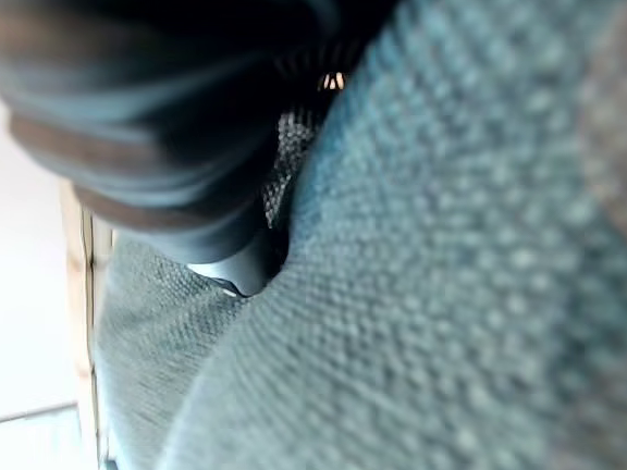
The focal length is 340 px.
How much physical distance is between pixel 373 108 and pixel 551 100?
2.8 cm

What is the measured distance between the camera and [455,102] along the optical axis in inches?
2.28

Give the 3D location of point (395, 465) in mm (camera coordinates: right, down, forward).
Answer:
(15, 41, 61)

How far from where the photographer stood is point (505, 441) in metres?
0.054

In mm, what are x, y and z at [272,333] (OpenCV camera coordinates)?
(-11, 26, 88)

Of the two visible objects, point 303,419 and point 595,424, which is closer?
point 595,424

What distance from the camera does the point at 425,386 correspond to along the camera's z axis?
0.063m

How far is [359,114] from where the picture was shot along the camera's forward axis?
0.071 m

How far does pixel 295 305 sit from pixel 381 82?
53 mm

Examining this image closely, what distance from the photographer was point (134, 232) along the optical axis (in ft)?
0.241

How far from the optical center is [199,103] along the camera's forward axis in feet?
0.179

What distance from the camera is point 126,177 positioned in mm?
62

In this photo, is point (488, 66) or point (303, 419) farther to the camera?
point (303, 419)

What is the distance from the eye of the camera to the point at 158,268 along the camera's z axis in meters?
0.111

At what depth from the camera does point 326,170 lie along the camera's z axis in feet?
0.270

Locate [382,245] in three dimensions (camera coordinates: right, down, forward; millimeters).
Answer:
(14, 2, 71)

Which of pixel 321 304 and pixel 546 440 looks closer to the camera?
pixel 546 440

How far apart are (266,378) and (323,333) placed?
0.069ft

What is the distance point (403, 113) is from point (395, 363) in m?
0.047

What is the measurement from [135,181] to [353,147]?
4.4 cm

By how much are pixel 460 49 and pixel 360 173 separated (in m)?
0.028
